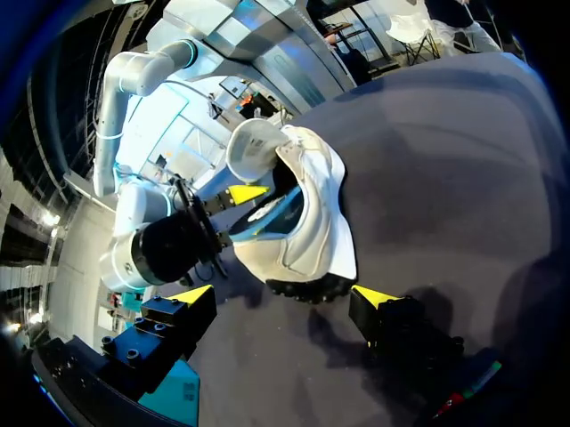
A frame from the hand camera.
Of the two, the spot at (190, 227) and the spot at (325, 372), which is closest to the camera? spot at (325, 372)
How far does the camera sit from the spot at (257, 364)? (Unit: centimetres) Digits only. 20.4
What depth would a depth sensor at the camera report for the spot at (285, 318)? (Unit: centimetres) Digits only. 21.8
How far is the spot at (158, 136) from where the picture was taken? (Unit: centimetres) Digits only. 154.9
